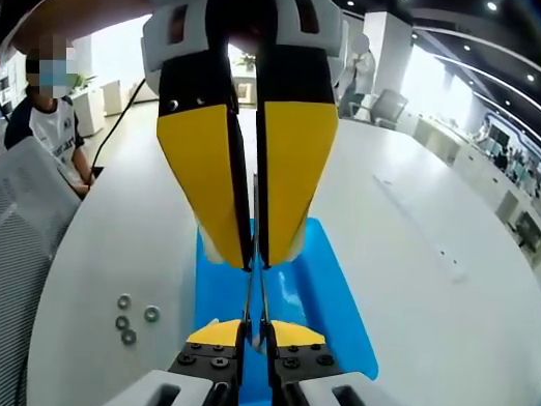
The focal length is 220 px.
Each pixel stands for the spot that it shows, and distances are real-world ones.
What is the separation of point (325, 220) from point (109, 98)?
4170mm

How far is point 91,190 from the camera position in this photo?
0.294 meters

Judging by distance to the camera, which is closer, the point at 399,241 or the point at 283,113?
the point at 283,113

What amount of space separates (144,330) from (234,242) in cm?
17.1

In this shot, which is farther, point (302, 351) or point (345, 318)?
point (345, 318)

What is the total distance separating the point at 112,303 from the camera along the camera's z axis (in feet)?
0.524

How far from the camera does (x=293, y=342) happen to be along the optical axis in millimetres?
78

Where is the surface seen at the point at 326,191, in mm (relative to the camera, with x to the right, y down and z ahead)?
(97, -21, 369)

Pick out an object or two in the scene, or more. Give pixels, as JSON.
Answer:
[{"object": "tweezers", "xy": [263, 299]}]

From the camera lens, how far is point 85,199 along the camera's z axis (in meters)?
0.272

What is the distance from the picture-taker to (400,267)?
0.824 feet

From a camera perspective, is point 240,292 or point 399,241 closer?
point 240,292

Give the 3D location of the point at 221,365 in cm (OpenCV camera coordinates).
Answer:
(-1.7, 5.6, 5.9)

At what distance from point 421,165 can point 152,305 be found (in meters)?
0.791

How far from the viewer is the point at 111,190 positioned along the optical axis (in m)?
0.300

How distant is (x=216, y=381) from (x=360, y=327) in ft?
0.403

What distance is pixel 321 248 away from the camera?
0.671ft

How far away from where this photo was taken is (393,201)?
0.381 m
